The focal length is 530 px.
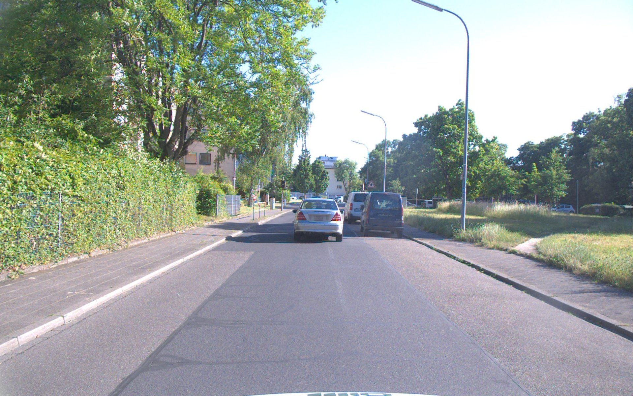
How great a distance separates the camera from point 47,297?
296 inches

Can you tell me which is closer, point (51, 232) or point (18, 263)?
point (18, 263)

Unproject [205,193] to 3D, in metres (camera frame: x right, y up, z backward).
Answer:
(-6.13, 0.05, -28.18)

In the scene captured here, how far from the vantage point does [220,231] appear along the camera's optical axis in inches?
835

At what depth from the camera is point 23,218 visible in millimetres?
9318

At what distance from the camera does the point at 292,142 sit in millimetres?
51870

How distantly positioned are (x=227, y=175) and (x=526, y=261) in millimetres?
54276

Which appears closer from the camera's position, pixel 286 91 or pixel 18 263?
pixel 18 263

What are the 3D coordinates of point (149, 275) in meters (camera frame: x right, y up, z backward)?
(-3.16, -1.41, -9.78)

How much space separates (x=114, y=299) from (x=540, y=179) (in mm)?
61211

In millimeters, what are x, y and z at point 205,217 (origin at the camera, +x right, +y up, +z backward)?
(-6035, -1114, -27572)

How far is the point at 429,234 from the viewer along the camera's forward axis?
23.0 metres

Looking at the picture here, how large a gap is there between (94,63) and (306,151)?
35897 mm

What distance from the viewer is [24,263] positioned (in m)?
9.34

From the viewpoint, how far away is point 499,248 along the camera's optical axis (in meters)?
16.5

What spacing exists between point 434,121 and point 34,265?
6018 centimetres

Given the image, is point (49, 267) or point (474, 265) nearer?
point (49, 267)

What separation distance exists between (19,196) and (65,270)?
1470 mm

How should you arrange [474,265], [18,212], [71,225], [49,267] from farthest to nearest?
1. [474,265]
2. [71,225]
3. [49,267]
4. [18,212]

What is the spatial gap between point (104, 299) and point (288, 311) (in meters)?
2.76

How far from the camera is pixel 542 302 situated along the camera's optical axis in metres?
8.51

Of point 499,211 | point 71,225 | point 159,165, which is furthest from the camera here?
point 499,211

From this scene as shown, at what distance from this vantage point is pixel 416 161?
222 feet
